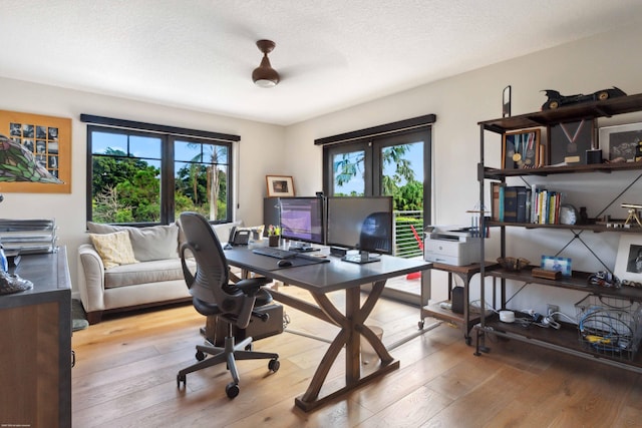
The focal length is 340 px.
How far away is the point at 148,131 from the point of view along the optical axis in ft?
13.9

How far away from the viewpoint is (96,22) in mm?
2334

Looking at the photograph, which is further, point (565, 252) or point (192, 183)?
point (192, 183)

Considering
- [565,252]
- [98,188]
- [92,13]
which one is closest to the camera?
[92,13]

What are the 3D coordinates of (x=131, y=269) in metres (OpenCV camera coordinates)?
(-1.85, 0.54, 3.36)

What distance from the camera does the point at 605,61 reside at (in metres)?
2.47

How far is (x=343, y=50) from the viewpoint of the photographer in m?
2.78

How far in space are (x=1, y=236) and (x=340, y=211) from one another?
6.70 ft

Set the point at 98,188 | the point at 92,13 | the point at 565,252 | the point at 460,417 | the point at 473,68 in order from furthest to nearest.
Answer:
the point at 98,188
the point at 473,68
the point at 565,252
the point at 92,13
the point at 460,417

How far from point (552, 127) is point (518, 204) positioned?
0.63 meters

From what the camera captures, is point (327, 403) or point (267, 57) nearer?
point (327, 403)

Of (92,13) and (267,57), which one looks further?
(267,57)

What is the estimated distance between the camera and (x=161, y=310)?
11.5 ft

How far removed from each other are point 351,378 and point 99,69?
11.1 ft

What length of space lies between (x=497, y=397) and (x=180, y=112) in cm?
444

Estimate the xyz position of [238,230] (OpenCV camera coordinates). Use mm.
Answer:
(-718, 139, 2988)

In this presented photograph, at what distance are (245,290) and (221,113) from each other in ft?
11.5

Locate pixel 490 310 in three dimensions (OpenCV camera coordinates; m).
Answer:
(1.40, 0.80, 2.85)

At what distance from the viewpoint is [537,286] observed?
2.79 m

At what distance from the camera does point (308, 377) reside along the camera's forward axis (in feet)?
7.06

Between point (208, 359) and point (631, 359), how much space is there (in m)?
2.48

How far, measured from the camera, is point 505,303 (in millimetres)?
2957

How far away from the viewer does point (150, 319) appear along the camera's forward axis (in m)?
3.23
